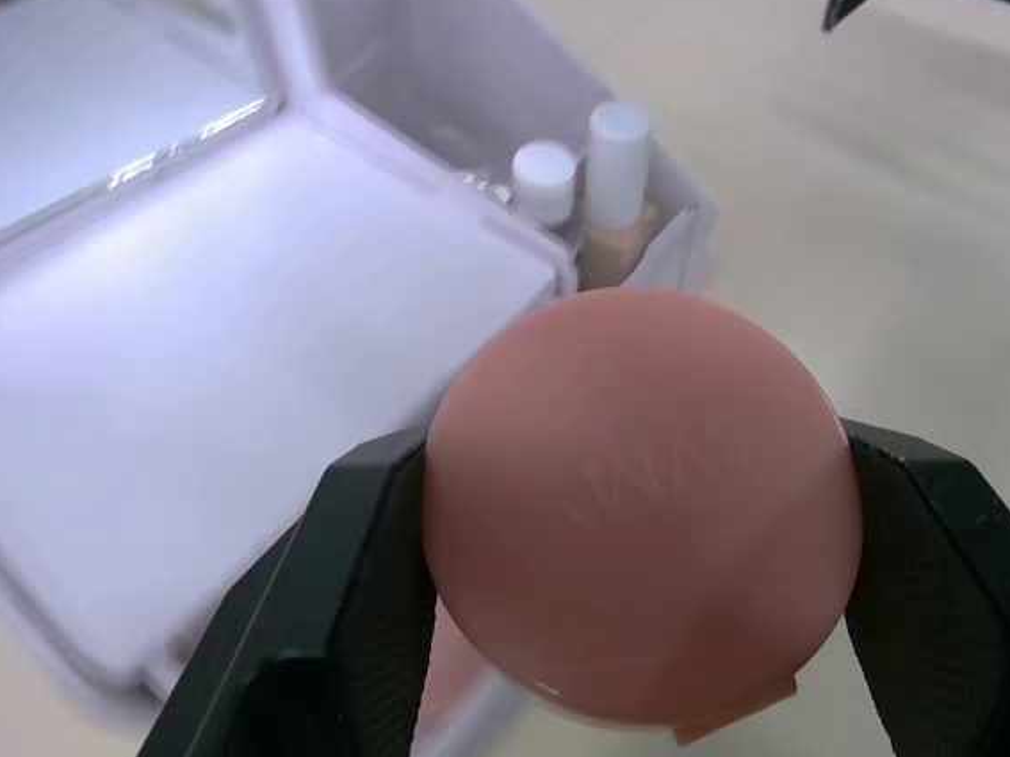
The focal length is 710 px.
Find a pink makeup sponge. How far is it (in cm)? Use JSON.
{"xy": [643, 529], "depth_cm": 7.7}
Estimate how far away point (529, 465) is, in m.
0.080
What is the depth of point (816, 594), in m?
0.076
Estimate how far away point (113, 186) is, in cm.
22.7
